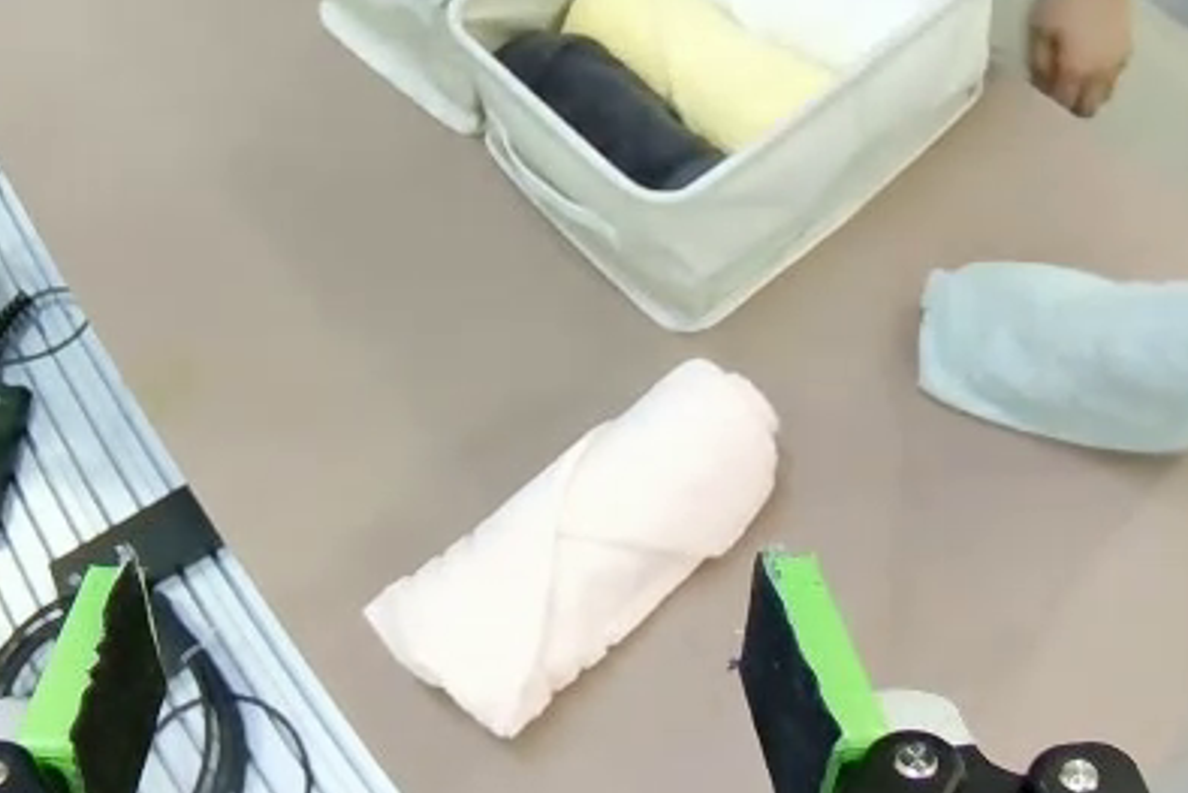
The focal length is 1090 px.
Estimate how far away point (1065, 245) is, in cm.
60.9
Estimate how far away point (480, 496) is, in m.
0.627
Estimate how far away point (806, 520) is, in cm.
56.9
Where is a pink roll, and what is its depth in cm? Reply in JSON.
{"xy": [532, 598], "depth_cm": 50.8}
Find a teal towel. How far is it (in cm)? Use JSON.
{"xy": [1047, 351], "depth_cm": 50.2}
